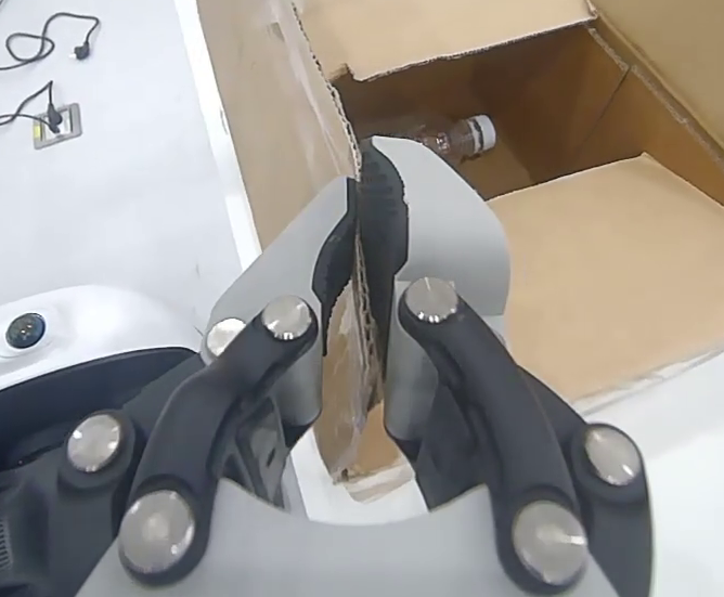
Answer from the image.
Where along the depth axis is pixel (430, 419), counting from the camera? It's 9.3 centimetres away.
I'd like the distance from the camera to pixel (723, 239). It's roughly 24.3 centimetres from the lens.
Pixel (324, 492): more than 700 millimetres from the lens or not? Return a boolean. False
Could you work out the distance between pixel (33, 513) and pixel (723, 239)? About 78.6 centimetres, straight-line.
